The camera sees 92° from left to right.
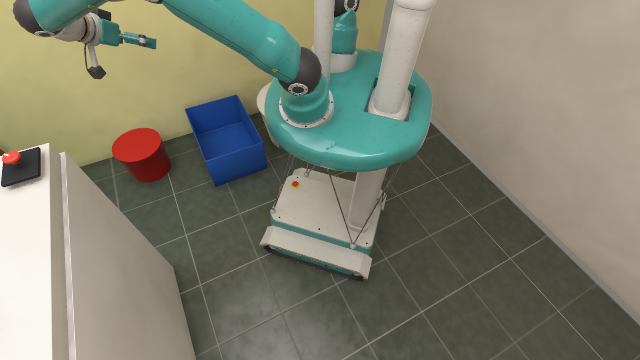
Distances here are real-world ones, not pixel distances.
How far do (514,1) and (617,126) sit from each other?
2.423ft

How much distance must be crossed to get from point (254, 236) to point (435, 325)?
1.001 meters

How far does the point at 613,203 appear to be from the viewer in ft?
4.722

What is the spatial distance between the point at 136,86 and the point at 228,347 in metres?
1.456

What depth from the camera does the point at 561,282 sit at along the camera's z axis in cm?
159.9

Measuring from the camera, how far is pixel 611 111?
4.336 ft

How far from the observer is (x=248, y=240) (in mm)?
1685

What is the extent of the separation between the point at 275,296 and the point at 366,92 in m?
1.063

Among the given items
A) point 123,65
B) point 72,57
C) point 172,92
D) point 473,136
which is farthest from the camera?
point 473,136

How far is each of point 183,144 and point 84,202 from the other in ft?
4.173

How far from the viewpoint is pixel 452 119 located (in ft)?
7.036

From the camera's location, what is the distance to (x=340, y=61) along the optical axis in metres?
1.003

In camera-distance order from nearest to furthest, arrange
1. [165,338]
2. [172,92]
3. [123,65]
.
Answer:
[165,338] → [123,65] → [172,92]

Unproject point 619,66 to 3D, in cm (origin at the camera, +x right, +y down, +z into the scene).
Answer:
(119.6, -45.3, 124.5)

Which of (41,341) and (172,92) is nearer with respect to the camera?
(41,341)

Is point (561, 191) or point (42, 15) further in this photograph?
point (561, 191)

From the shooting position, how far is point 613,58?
4.112 ft

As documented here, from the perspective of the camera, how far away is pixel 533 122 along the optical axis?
1642 millimetres

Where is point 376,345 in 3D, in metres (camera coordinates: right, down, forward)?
(0.254, 0.743, 1.400)

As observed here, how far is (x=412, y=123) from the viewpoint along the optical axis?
89.5cm

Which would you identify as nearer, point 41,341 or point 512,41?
point 41,341

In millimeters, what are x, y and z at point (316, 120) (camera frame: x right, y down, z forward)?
(-10, -163, 853)

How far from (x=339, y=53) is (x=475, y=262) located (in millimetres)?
1308
